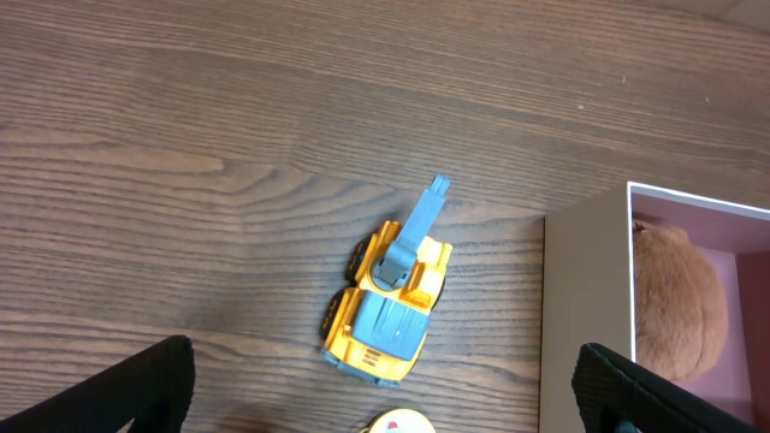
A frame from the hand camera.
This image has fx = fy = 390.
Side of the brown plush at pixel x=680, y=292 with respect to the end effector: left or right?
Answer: right
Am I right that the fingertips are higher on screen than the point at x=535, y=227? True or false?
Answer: false
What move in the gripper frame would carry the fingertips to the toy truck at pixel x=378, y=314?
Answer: left 0.4 cm, down 7.1 cm, forward 10.0 cm
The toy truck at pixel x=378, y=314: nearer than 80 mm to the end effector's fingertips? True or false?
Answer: false
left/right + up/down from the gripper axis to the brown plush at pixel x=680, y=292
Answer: right 18.4 cm, down 7.6 cm
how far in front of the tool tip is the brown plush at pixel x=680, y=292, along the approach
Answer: around 12.6 cm
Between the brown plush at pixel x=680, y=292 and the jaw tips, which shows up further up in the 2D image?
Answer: the brown plush at pixel x=680, y=292
